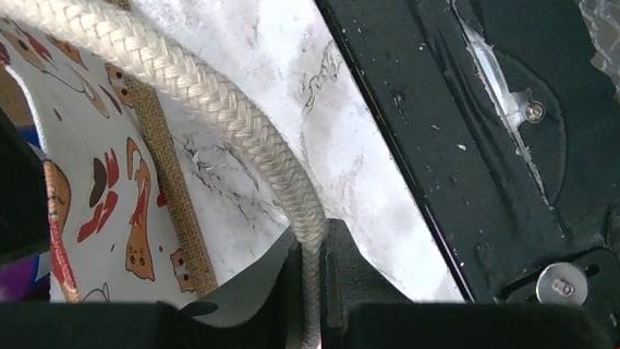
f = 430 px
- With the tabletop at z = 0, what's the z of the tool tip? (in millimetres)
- 95 mm
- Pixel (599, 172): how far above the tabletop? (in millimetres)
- 0 mm
